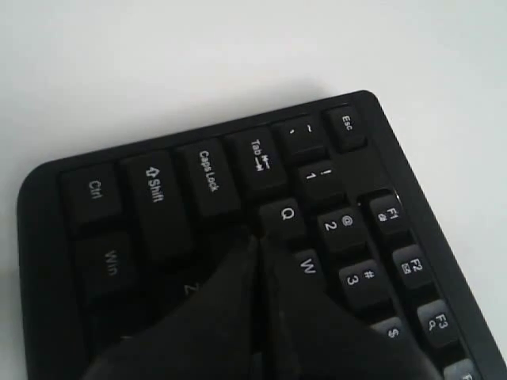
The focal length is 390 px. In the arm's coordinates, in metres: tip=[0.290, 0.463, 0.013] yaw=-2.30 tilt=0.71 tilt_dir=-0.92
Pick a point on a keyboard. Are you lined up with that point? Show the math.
Keyboard: pixel (197, 178)
Spot straight below the gripper: (245, 287)
Gap right in the image ≈ -0.021 m
Gap up in the image ≈ 0.035 m
Image right, in the arm's axes = (cos(yaw), sin(yaw)) = (cos(-2.30), sin(-2.30)) = (-0.666, -0.746)
Image up, in the arm's axes = (-sin(yaw), cos(yaw)) = (0.746, -0.666)
Move = gap right × image right + gap up × image up = -0.021 × (-0.666, -0.746) + 0.035 × (0.746, -0.666) = (0.040, -0.008) m
New position = tip + move = (0.290, 0.463) + (0.040, -0.008) = (0.330, 0.455) m
Distance to move = √(0.040² + (-0.008)²) = 0.041 m
Lined up (within 0.02 m)? 0.041 ≥ 0.02, so no
